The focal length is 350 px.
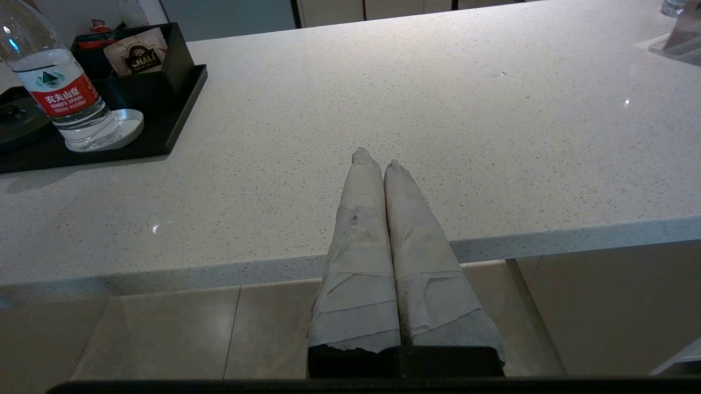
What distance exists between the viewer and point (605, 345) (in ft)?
2.73

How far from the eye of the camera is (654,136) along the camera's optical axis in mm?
361

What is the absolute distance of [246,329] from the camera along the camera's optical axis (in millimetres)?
1225

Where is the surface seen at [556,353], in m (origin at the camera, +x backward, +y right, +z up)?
(-1.055, 0.611, -0.458)

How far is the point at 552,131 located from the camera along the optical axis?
385 mm

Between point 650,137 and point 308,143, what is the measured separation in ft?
1.20

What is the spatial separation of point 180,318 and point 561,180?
4.336ft

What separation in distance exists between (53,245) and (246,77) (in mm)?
351

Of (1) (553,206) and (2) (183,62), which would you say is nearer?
(1) (553,206)

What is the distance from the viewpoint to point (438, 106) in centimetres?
44.6

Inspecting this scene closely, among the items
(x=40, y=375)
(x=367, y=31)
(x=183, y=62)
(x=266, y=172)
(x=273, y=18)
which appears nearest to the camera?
(x=266, y=172)

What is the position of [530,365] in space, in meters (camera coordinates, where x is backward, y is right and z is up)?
(-1.041, 0.528, -0.486)

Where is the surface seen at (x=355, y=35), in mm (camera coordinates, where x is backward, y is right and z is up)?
(-642, 4, 303)

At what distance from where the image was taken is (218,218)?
1.148 ft

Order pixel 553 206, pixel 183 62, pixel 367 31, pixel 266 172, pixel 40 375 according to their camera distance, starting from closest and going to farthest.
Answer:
pixel 553 206
pixel 266 172
pixel 183 62
pixel 367 31
pixel 40 375

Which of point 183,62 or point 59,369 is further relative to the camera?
point 59,369

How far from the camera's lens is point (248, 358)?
1.16m

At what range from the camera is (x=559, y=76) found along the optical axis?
18.23 inches

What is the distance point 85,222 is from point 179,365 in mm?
996

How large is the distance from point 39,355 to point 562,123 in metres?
1.46

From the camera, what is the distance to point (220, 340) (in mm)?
1204

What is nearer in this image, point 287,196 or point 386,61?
point 287,196

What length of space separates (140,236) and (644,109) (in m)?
0.56
